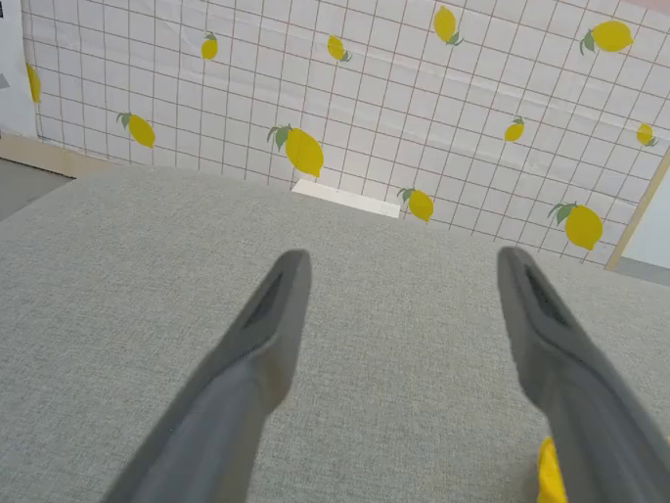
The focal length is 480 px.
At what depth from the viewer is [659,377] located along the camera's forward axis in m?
0.310

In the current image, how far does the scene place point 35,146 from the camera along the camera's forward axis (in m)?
1.083

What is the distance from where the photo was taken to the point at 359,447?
9.47 inches

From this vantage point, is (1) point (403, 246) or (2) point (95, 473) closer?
(2) point (95, 473)

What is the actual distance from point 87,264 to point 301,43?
653 mm

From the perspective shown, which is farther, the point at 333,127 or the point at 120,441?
the point at 333,127

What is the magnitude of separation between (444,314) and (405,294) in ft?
0.107

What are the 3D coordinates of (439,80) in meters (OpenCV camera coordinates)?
(0.190, -0.311, 0.840)

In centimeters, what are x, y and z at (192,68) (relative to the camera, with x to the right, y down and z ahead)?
(-26.8, -34.9, 92.0)

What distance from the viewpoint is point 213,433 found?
7.2cm

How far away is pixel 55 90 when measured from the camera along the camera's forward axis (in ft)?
3.283

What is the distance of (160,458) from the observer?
6.7cm

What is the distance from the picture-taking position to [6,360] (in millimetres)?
263

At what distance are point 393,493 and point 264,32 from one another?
2.714ft

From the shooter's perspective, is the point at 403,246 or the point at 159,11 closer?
the point at 403,246

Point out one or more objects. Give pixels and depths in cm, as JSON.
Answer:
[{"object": "tiled wall panel", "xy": [346, 71], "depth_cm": 86.6}]

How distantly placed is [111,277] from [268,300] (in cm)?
26.7

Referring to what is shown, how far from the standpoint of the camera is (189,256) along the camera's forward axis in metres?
0.355
